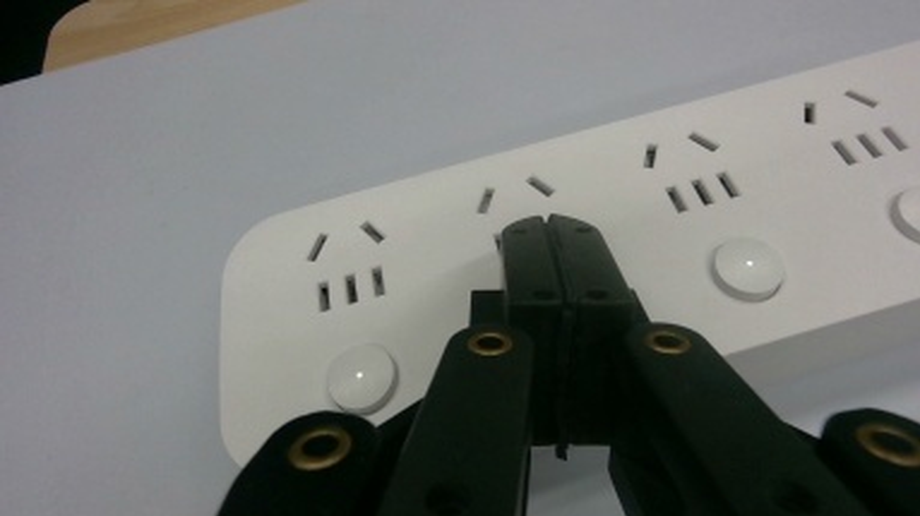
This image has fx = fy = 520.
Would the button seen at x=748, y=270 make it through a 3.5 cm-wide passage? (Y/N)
Y.
